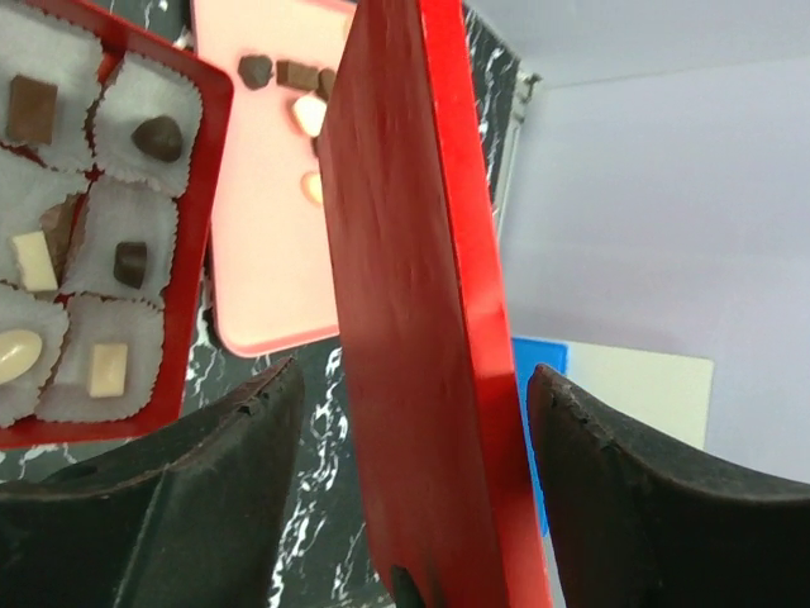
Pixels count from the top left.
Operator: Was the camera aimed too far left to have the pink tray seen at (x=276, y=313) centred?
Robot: no
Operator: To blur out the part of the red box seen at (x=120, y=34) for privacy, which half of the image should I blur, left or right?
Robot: left
